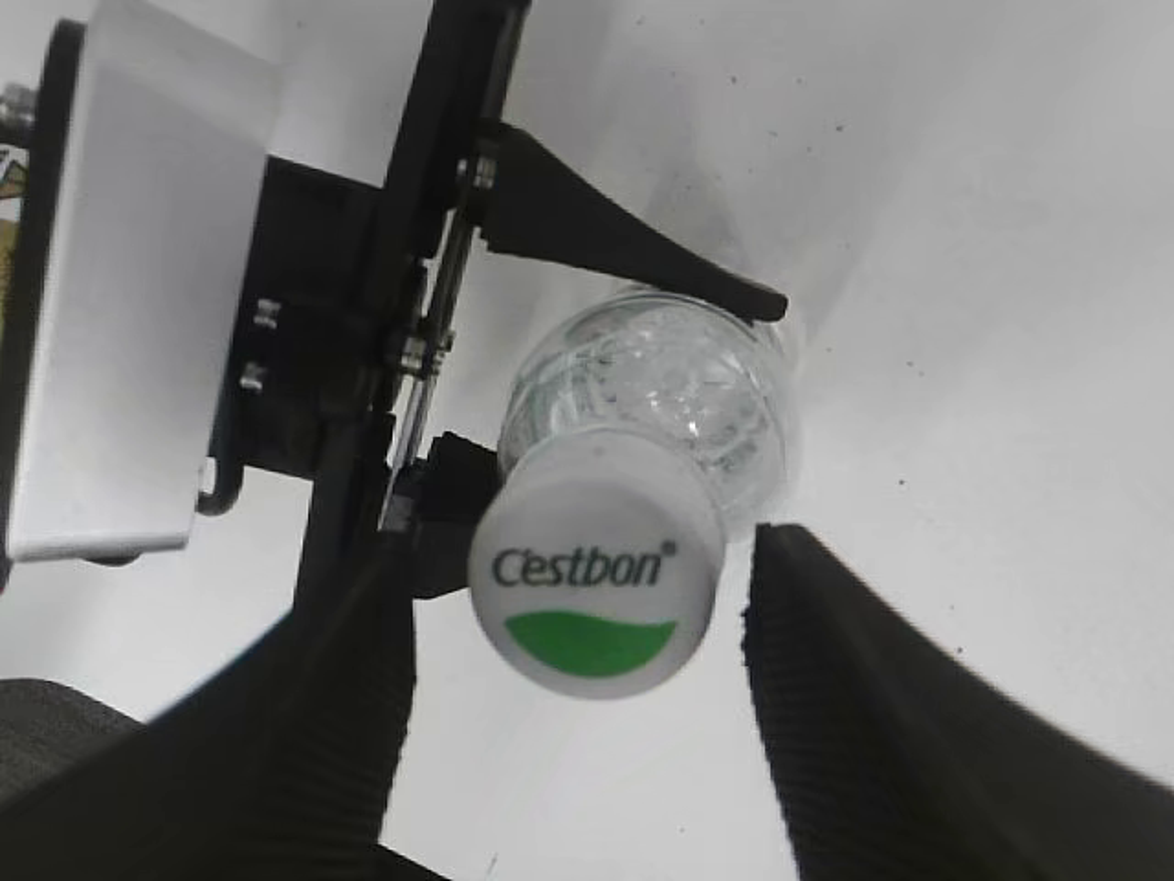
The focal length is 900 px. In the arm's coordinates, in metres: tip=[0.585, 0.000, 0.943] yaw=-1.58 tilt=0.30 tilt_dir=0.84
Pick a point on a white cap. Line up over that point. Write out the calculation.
White cap: at (597, 558)
Going straight down, the gripper lands at: (582, 595)
Gap right in the picture ≈ 0.004 m
Gap up in the picture ≈ 0.011 m
Picture right, in the arm's axes = (cos(yaw), sin(yaw)) = (cos(-1.58), sin(-1.58)) = (-0.009, -1.000)
Picture up, in the arm's axes = (-sin(yaw), cos(yaw)) = (1.000, -0.009)
Move = gap right × picture right + gap up × picture up = 0.004 × (-0.009, -1.000) + 0.011 × (1.000, -0.009) = (0.011, -0.004) m
Target = tip + move = (0.585, 0.000) + (0.011, -0.004) = (0.596, -0.004) m
Distance to move = √(0.011² + (-0.004)²) = 0.012 m
Already lined up (within 0.02 m)? 0.012 < 0.02, so yes
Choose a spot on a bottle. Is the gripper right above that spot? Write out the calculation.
Bottle: at (646, 450)
Going straight down, the gripper lands at: (582, 595)
Gap right in the picture ≈ 0.009 m
Gap up in the picture ≈ 0.022 m
Picture right, in the arm's axes = (cos(yaw), sin(yaw)) = (cos(-1.58), sin(-1.58)) = (-0.009, -1.000)
Picture up, in the arm's axes = (-sin(yaw), cos(yaw)) = (1.000, -0.009)
Move = gap right × picture right + gap up × picture up = 0.009 × (-0.009, -1.000) + 0.022 × (1.000, -0.009) = (0.022, -0.009) m
Target = tip + move = (0.585, 0.000) + (0.022, -0.009) = (0.607, -0.009) m
Distance to move = √(0.022² + (-0.009)²) = 0.024 m
Lined up (within 0.02 m)? 0.024 ≥ 0.02, so no
